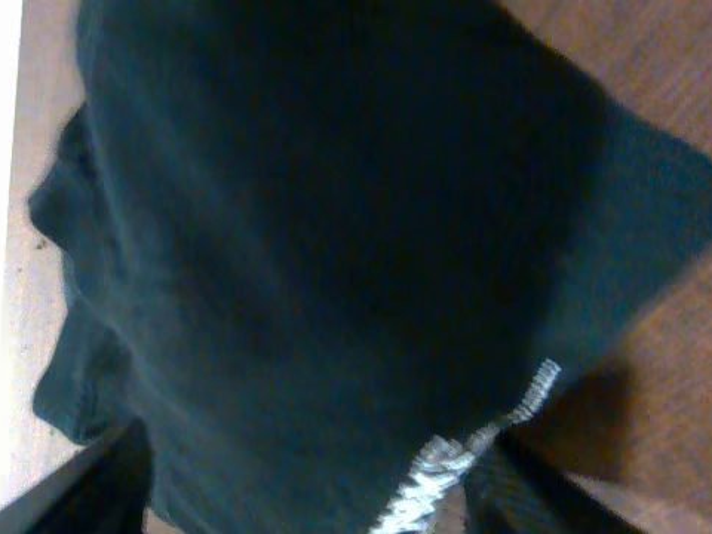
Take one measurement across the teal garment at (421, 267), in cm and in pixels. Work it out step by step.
Actual size ≈ 12.8 cm
Edges: (67, 267), (681, 267)
Size in pixels = 681 - 67 = 614 px
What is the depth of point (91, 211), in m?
0.116
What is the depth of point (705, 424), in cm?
7.0
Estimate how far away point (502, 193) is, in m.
0.067
